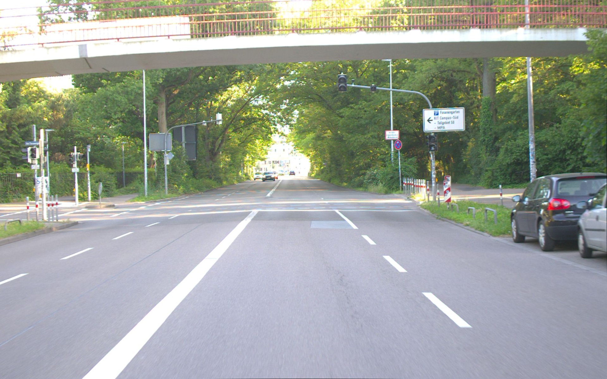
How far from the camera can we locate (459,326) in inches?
424

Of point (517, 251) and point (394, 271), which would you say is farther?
point (517, 251)

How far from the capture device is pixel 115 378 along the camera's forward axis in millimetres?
7909

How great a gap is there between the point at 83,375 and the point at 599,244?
1280cm

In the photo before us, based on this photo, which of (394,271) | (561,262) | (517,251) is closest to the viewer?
(394,271)

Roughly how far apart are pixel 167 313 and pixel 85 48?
23.6 meters

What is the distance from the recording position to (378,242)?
2317cm

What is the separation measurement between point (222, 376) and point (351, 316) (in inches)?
138

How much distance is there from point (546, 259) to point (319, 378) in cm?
1229

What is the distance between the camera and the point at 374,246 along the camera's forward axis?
71.6 ft

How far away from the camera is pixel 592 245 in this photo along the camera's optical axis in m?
19.2

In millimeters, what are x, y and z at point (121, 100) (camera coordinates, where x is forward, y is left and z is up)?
(73709, 12230, 5774)

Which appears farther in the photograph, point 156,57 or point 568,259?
point 156,57

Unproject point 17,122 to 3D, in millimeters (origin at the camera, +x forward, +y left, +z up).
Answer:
(63774, 16742, 3705)

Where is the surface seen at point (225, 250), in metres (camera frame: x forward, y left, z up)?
(20.34, 1.43, -1.22)

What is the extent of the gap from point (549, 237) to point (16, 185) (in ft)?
169

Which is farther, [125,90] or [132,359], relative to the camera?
[125,90]

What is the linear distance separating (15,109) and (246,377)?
66.3 metres

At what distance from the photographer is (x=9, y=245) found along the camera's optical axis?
26.9m

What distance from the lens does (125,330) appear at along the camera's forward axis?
10.4 metres

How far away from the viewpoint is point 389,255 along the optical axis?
64.3 feet

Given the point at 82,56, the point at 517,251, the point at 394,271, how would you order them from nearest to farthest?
the point at 394,271 → the point at 517,251 → the point at 82,56

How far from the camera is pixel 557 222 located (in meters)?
20.9
